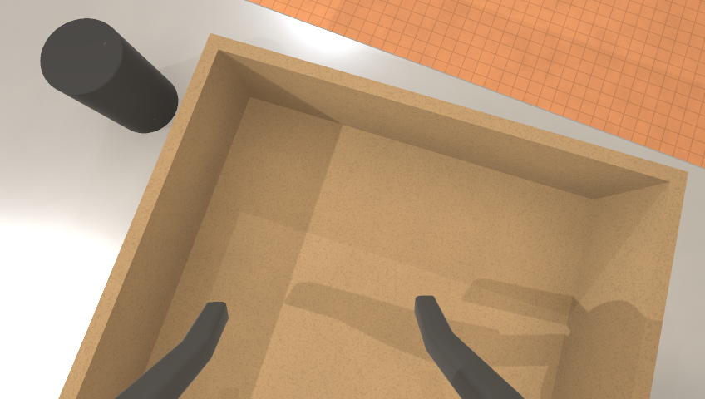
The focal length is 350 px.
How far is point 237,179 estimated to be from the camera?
19.9 centimetres

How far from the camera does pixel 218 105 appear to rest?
6.86 inches

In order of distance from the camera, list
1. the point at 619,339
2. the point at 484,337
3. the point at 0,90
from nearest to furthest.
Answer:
the point at 619,339 → the point at 484,337 → the point at 0,90

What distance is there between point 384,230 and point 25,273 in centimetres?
20.3

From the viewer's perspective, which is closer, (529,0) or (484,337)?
(484,337)

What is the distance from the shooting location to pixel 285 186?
0.198 metres

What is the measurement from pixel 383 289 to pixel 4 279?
212 mm

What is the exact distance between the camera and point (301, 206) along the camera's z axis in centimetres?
19.7

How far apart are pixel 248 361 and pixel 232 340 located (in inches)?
0.54

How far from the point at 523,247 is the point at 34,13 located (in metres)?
0.330

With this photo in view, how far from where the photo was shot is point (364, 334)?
0.185 m

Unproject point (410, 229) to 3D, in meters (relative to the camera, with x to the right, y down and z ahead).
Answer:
(0.032, 0.016, 0.194)

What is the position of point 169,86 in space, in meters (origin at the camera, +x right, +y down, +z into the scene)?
(-0.106, -0.066, 0.201)

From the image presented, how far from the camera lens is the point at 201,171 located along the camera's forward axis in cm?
17.8

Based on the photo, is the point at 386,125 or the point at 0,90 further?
the point at 0,90

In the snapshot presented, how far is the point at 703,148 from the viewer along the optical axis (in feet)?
2.750

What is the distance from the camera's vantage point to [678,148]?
2.751 ft

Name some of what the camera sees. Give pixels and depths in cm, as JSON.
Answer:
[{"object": "bin", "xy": [374, 230], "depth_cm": 19.4}, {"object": "cylinder", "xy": [108, 76], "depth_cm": 15.8}]
